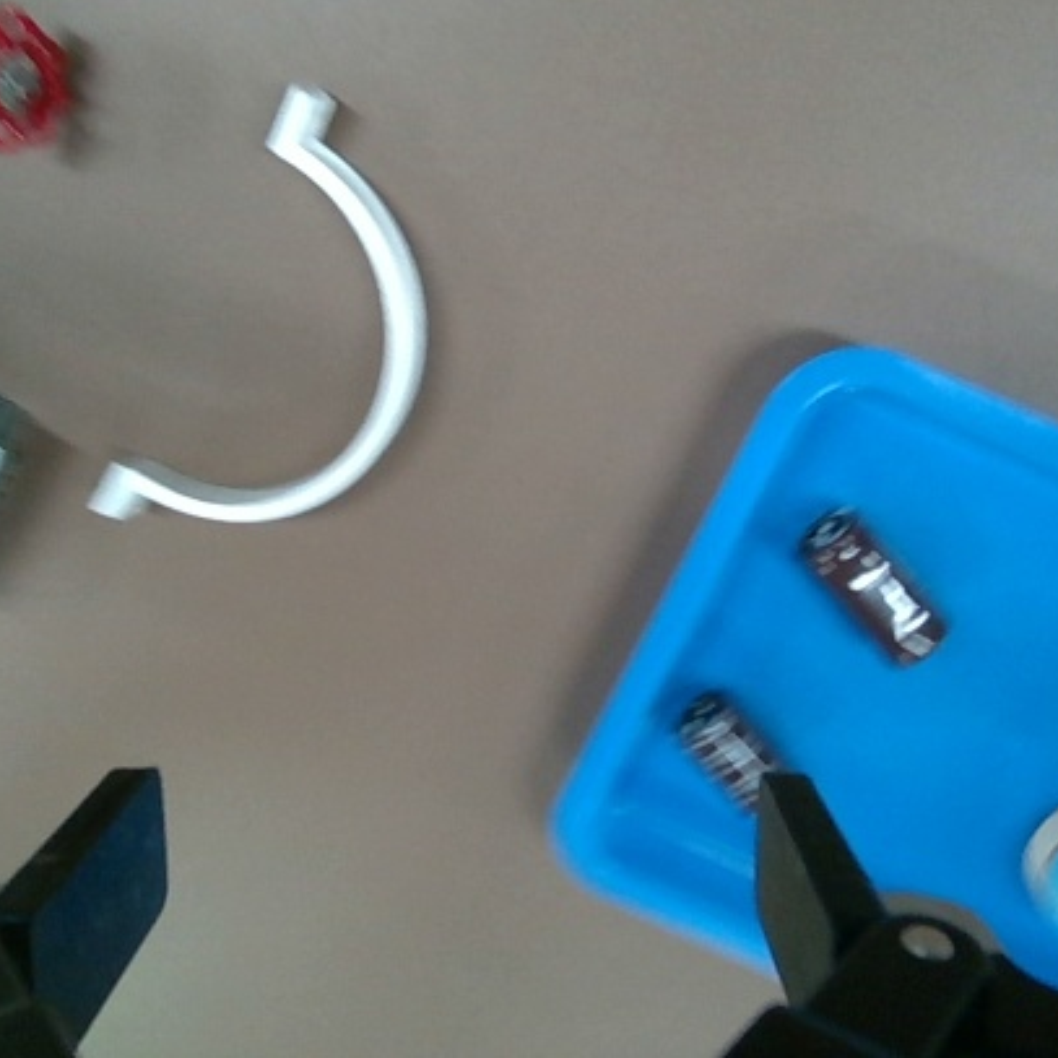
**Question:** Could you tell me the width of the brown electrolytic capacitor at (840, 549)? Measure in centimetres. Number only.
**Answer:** 2.5

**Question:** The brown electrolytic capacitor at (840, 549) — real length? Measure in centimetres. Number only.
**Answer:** 6.5

